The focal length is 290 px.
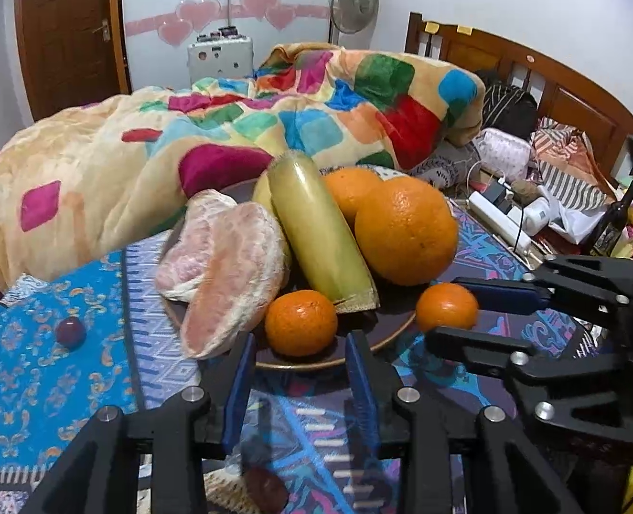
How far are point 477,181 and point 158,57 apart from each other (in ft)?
6.126

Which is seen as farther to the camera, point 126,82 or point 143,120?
point 126,82

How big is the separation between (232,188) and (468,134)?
674 mm

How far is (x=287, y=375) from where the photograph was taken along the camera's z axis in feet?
0.510

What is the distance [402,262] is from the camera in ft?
0.510

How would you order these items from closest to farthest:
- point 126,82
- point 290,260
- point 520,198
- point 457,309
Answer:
point 457,309 < point 290,260 < point 520,198 < point 126,82

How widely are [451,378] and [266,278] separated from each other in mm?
127

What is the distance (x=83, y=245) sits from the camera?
318 millimetres

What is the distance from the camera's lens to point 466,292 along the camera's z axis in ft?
0.456

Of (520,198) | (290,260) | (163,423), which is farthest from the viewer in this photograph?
(520,198)

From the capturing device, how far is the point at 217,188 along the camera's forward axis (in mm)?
380

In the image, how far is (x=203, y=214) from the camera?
21.3 centimetres

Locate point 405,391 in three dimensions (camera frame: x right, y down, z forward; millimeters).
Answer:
(27, 39, 77)

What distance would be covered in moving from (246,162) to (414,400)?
0.386 m

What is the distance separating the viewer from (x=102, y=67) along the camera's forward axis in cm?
146.5

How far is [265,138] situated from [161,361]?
0.411 metres

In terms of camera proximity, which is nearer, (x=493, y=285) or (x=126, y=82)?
(x=493, y=285)

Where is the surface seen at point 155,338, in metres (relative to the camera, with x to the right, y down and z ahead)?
(-0.105, 0.053, 0.167)

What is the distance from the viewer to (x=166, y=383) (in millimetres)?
146

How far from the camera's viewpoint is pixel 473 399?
0.476 feet

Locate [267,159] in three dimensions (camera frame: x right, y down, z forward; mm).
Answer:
(-73, -148, 421)

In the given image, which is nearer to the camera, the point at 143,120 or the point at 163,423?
the point at 163,423

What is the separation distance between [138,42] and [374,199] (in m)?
1.983
